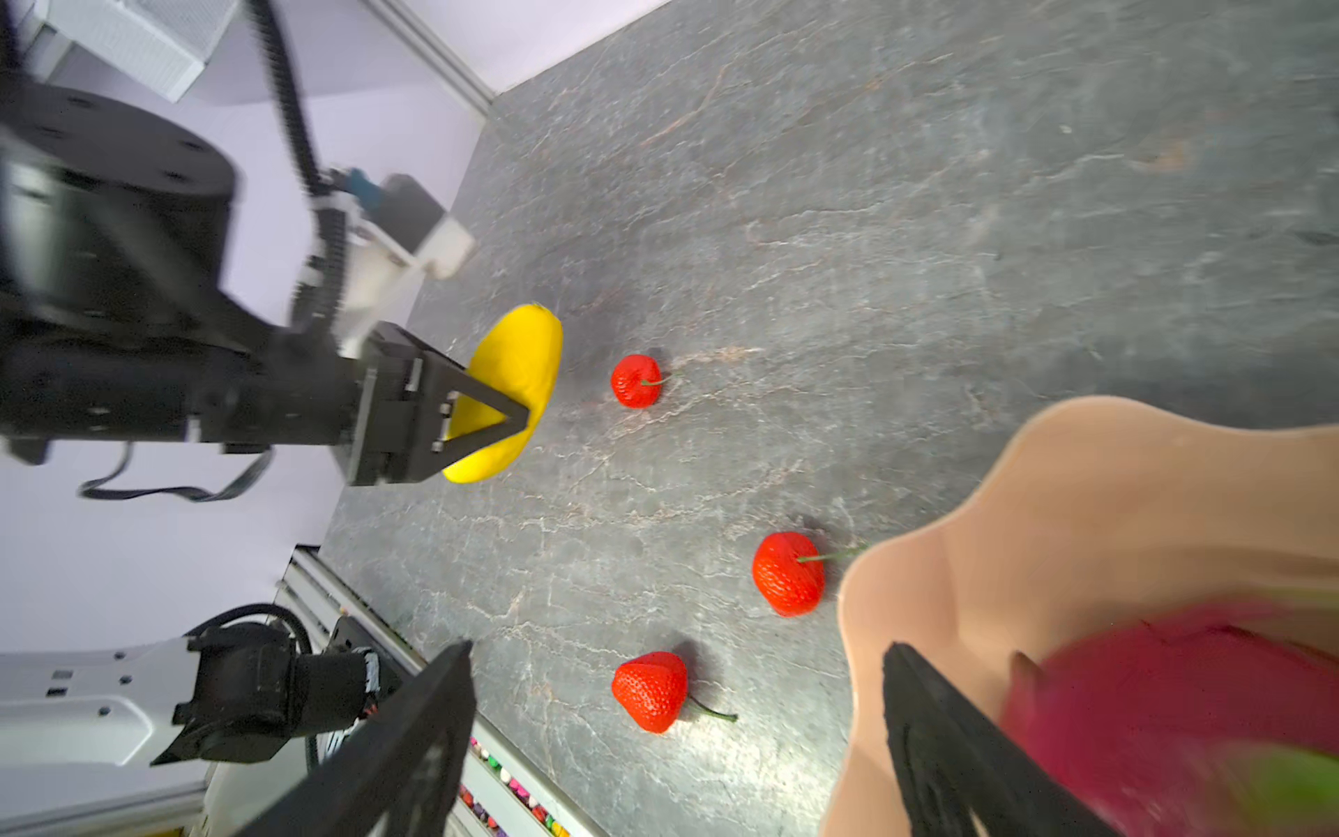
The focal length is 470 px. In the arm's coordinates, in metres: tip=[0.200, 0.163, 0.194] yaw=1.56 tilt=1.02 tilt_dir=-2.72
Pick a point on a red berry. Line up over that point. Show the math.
Red berry: at (634, 381)
Where the gripper would land: (844, 648)
Offset right in the image ≈ -0.137 m
Offset up in the image ≈ 0.165 m
Image right, in the arm's axes = (cos(yaw), sin(yaw)) = (cos(1.56), sin(1.56)) = (0.011, 1.000)
Image up, in the arm's axes = (-sin(yaw), cos(yaw)) = (-1.000, 0.011)
Move = offset right × image right + offset up × image up = -0.137 × (0.011, 1.000) + 0.165 × (-1.000, 0.011) = (-0.167, -0.135) m
Goal = tip + move = (0.200, 0.163) + (-0.167, -0.135) = (0.033, 0.028) m
Length of the move = √((-0.167)² + (-0.135)²) = 0.215 m
Lined up before moving (within 0.02 m)? 0.215 ≥ 0.02, so no
